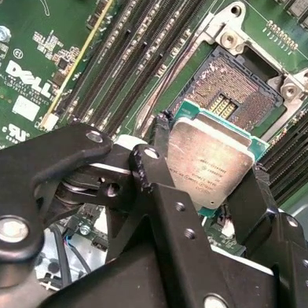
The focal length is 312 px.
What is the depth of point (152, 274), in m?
0.073
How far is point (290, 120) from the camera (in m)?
0.193
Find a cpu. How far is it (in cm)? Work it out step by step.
Position in the image: (209, 161)
Edges: (169, 140), (240, 181)
Apparent size = √((240 - 169)² + (181 - 140)²) = 82 px
Actual size ≈ 3.8 cm
Depth = focal length × actual size / apparent size = 312 × 3.8 / 82 = 14.5 cm
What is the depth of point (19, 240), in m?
0.062
